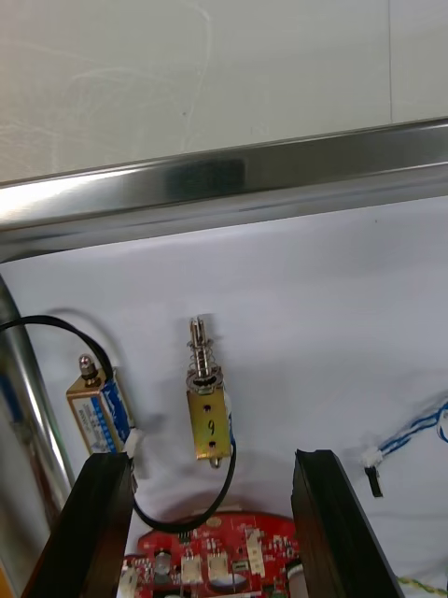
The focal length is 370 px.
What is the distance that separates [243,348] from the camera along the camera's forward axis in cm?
13.8

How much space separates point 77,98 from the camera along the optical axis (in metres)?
0.12

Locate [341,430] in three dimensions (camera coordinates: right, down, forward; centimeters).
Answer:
(5.2, 5.8, 15.0)

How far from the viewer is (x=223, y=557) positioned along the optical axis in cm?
15.1

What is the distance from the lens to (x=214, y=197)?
0.308 feet

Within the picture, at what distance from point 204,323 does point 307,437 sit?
0.07 m

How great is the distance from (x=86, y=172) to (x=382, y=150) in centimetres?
7.4

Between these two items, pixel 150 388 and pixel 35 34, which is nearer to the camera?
pixel 35 34

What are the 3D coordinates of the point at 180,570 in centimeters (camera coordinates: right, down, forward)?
(-1.5, 11.9, 15.4)

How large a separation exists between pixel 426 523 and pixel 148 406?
0.14 meters

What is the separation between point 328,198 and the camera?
0.377ft

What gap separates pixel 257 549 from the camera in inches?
5.78

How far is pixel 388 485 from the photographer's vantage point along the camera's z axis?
6.29 inches

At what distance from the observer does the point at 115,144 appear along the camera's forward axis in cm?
11.9

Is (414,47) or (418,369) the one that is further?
(418,369)

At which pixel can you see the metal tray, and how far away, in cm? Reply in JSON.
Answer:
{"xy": [233, 182], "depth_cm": 9.2}

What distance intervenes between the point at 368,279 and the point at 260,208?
49mm
